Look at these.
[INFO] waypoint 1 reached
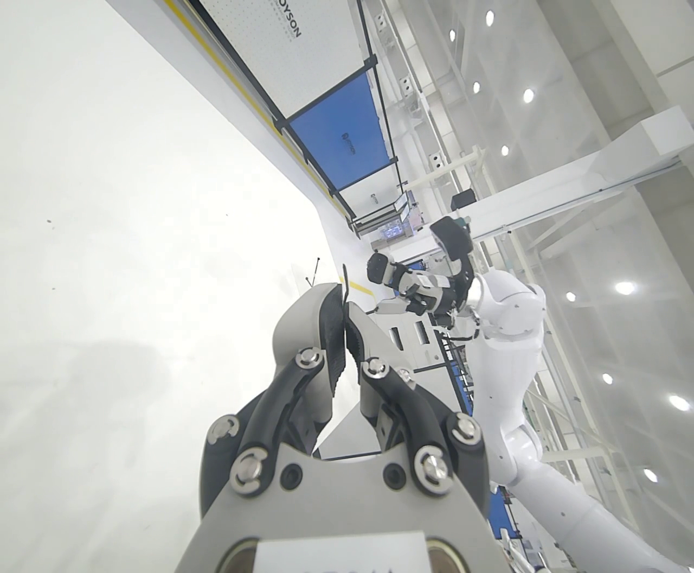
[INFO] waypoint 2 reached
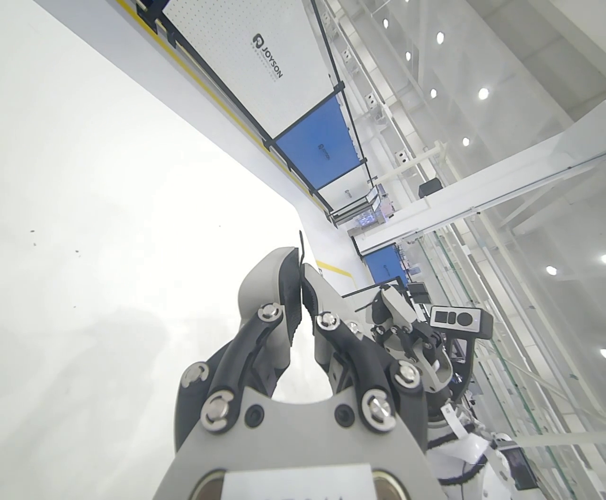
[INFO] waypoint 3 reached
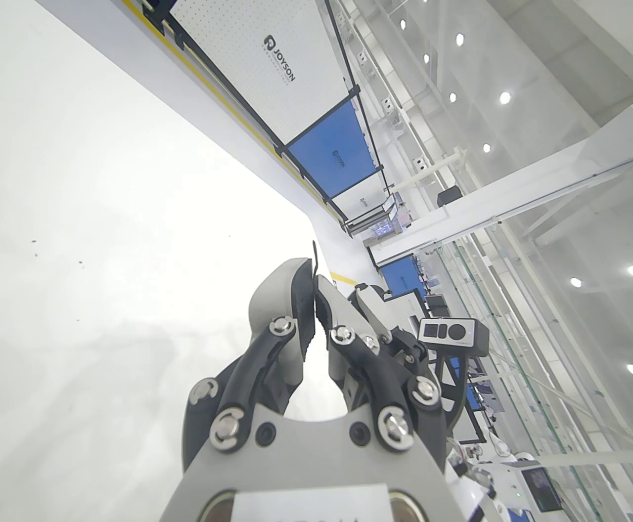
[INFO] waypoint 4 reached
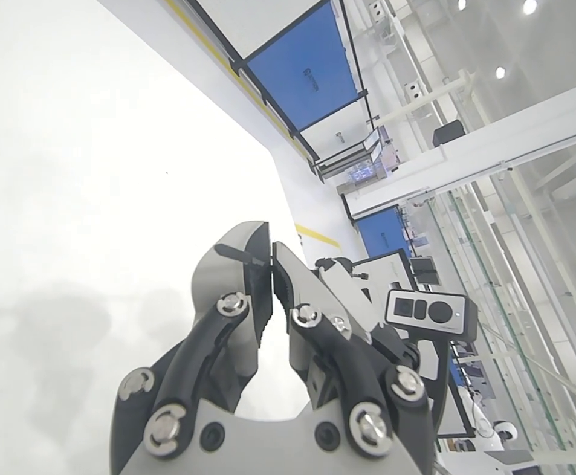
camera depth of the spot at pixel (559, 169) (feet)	10.8
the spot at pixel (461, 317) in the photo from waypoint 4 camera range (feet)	0.7
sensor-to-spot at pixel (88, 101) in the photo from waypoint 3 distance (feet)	0.8
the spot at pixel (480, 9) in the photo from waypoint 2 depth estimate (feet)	8.4
